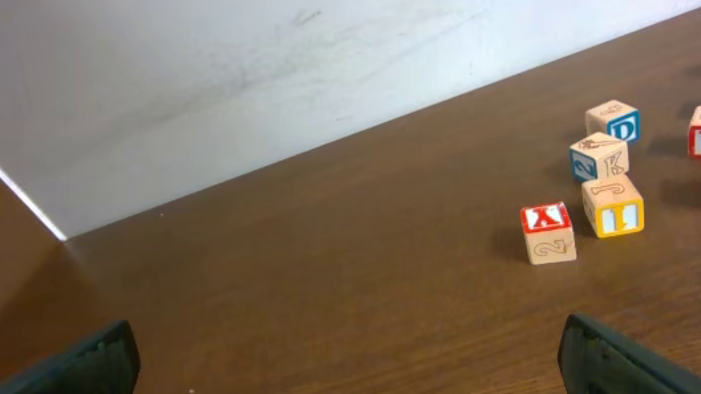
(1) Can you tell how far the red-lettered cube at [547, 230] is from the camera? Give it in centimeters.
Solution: approx. 29.4 cm
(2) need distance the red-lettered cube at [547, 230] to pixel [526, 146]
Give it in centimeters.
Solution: approx. 17.2 cm
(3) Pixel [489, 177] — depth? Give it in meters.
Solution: approx. 0.422 m
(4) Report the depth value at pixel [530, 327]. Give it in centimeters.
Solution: approx. 27.5 cm
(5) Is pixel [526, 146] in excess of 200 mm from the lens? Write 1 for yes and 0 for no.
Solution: 1
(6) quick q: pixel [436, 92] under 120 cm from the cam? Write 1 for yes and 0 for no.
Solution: 1
